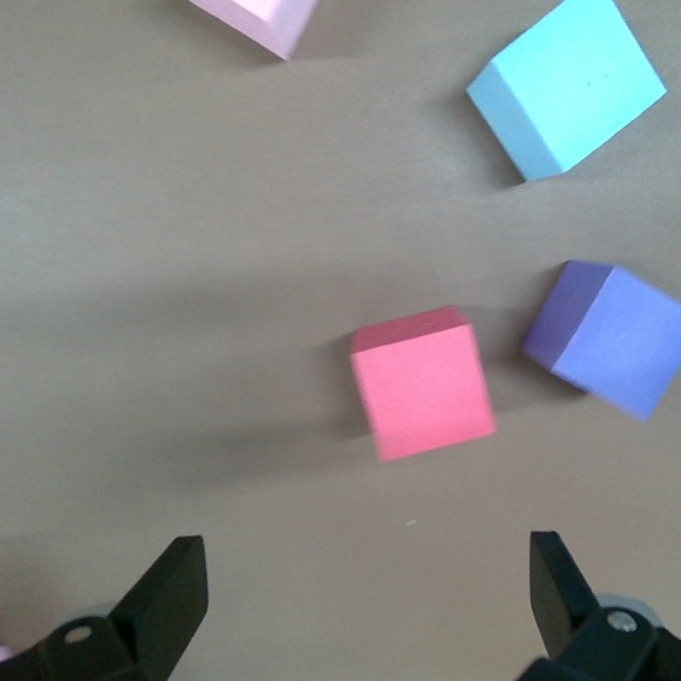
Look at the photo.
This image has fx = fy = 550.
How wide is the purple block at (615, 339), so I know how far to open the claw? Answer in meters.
0.080 meters

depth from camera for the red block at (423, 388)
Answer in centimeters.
27.6 centimeters

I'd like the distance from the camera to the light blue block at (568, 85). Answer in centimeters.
24.6 centimeters

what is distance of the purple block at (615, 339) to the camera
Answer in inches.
10.8 inches

